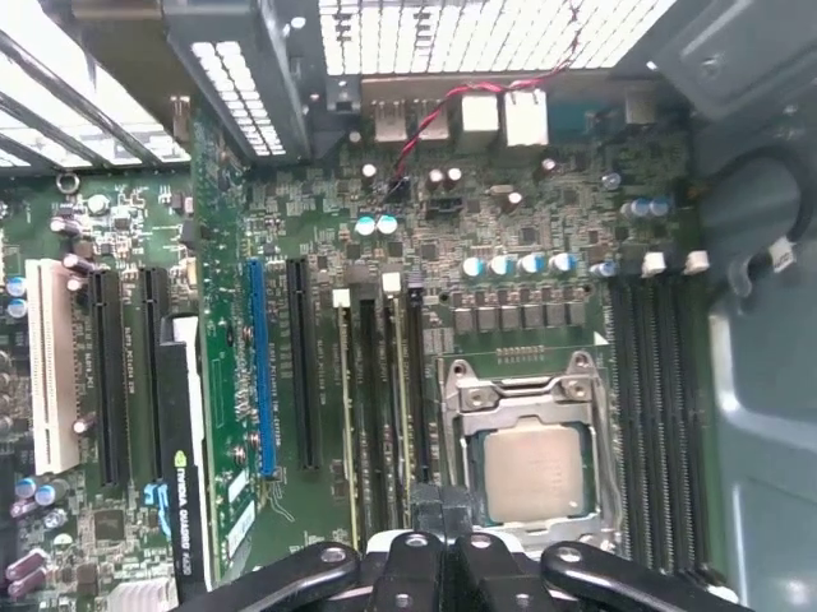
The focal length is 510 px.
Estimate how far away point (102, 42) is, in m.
0.12
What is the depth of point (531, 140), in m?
0.20
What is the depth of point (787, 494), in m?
0.20
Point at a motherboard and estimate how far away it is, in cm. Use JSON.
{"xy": [248, 353], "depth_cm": 19.7}
